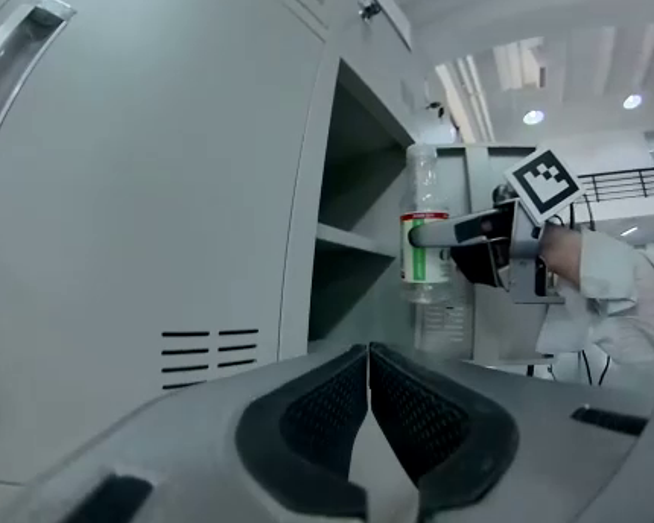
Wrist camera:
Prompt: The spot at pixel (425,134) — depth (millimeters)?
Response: It's 437 millimeters away.

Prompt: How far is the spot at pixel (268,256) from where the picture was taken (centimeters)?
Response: Looks like 17.6 centimeters.

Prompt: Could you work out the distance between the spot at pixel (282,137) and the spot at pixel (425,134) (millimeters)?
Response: It's about 406 millimeters.

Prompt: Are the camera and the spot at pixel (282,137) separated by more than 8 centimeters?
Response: yes

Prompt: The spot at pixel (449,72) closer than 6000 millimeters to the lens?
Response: yes

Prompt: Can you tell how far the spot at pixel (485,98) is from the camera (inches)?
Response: 129.3 inches, roughly.

